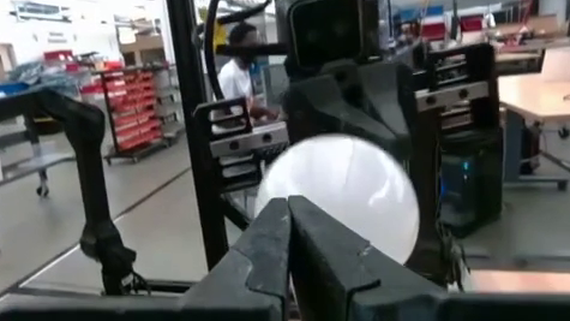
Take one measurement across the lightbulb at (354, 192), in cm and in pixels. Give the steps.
True span ~ 4.8 cm
Opposite edges: (271, 165), (417, 213)
Span in pixels = sqrt((417 - 271)**2 + (213 - 165)**2) = 154 px
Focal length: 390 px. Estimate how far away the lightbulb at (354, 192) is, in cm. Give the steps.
Depth = focal length * true span / span in pixels = 390 * 4.8 / 154 = 12.2 cm
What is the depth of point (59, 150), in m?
3.629
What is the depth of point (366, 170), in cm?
12.6
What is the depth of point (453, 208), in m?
2.312
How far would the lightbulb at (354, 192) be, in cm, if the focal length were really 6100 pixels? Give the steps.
Depth = focal length * true span / span in pixels = 6100 * 4.8 / 154 = 190.1 cm
